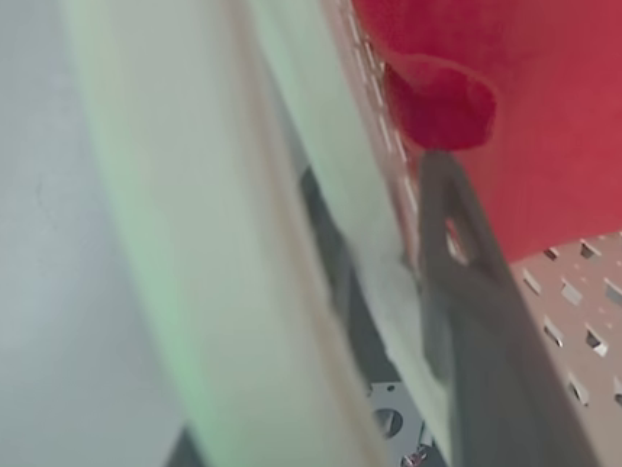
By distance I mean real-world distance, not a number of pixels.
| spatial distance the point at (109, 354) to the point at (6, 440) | 4 inches |
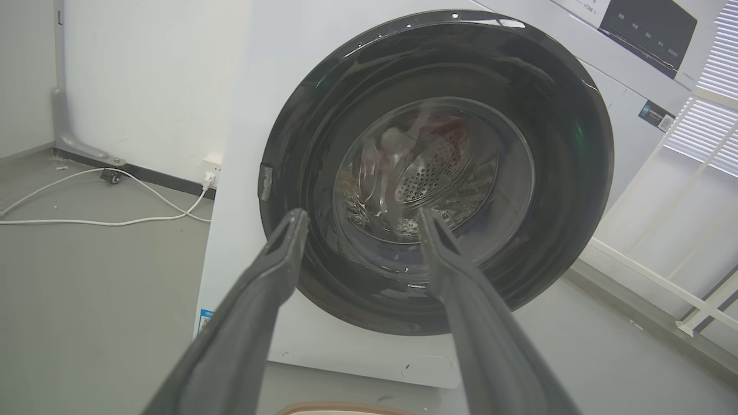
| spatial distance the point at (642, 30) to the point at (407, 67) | 15 inches |
